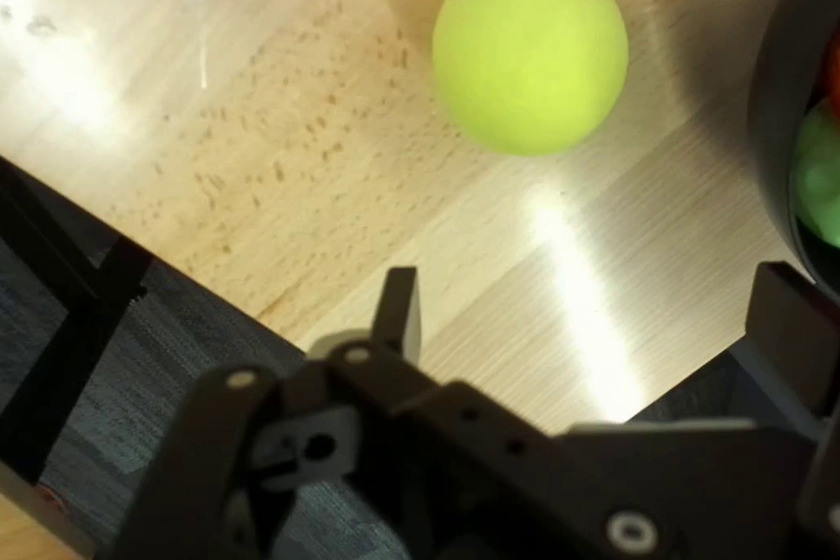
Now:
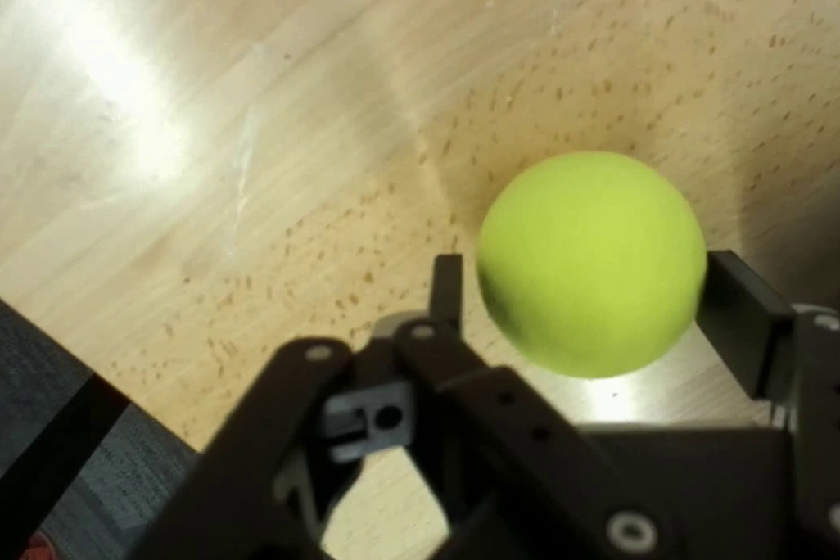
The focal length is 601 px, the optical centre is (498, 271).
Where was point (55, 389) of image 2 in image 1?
[28, 348]
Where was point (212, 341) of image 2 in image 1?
[199, 176]
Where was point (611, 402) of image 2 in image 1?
[561, 200]
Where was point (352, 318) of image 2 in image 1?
[322, 141]
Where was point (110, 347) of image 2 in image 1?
[107, 191]
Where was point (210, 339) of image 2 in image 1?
[198, 174]
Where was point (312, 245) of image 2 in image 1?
[276, 71]
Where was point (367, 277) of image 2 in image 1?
[330, 98]
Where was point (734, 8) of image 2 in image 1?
out of view
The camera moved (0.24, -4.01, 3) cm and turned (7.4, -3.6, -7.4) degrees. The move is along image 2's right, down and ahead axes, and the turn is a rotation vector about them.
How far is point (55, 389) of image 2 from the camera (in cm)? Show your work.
Match in image 1: (28, 348)
Lens distortion: small
Corrected for the turn = (28, 348) rotated by (-7.4, 3.6, 7.4) degrees = (68, 365)
Parallax in y = 365 - 389 = -24 px
Pixels from centre = 365 - 271 = 94 px
Depth = (focal length * move down - pixels from centre * move ahead) / parallax = (601 * (-4.01) - 94 * 3) / (-24) = (-2410.01 - 282) / (-24) = -2692.01 / (-24) = 112.2 cm
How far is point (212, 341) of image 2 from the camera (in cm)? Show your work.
Match in image 1: (199, 176)
Lens distortion: small
Corrected for the turn = (199, 176) rotated by (-7.4, 3.6, 7.4) degrees = (258, 222)
Parallax in y = 222 - 341 = -119 px
Pixels from centre = 222 - 271 = -49 px
Depth = (focal length * move down - pixels from centre * move ahead) / parallax = (601 * (-4.01) - (-49) * 3) / (-119) = (-2410.01 - (-147)) / (-119) = -2263.01 / (-119) = 19.0 cm
